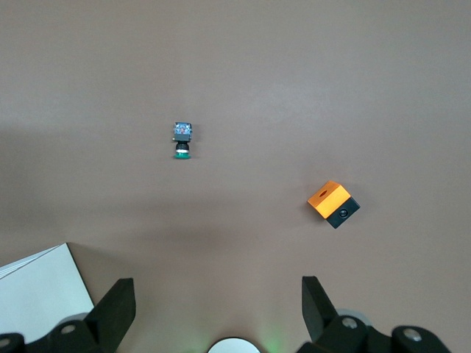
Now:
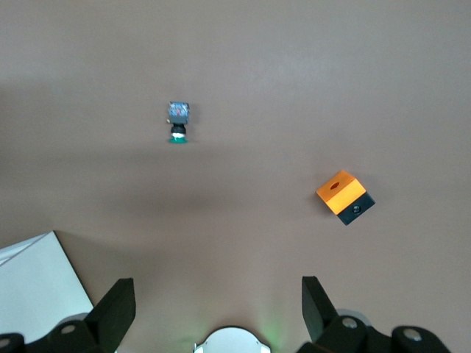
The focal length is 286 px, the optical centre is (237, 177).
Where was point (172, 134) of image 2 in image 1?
[177, 151]
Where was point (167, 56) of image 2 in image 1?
[173, 84]
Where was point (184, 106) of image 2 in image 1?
[187, 126]
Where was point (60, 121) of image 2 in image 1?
[78, 142]
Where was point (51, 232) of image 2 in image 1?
[63, 244]
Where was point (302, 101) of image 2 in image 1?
[290, 120]
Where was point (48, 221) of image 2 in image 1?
[61, 233]
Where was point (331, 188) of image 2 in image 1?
[320, 196]
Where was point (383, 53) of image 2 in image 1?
[357, 78]
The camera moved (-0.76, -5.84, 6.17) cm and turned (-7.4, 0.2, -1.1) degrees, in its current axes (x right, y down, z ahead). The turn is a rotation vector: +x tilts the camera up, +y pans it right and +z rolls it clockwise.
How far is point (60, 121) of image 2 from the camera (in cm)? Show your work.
Match in image 1: (78, 142)
Lens distortion: small
Without the rotation = (78, 142) rotated by (7.4, -0.2, 1.1) degrees = (74, 100)
Parallax in y = 100 - 121 = -21 px
Pixels from centre = 100 - 177 = -77 px
Depth = (focal length × move down - pixels from centre × move ahead) / parallax = (286 × (-5.84) - (-77) × 6.17) / (-21) = (-1670.24 - (-475.09)) / (-21) = -1195.15 / (-21) = 56.9 cm
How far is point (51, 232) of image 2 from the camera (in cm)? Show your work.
Match in image 1: (63, 244)
Lens distortion: small
Without the rotation = (63, 244) rotated by (7.4, -0.2, 1.1) degrees = (64, 203)
Parallax in y = 203 - 232 = -29 px
Pixels from centre = 203 - 177 = 26 px
Depth = (focal length × move down - pixels from centre × move ahead) / parallax = (286 × (-5.84) - 26 × 6.17) / (-29) = (-1670.24 - 160.42) / (-29) = -1830.66 / (-29) = 63.1 cm
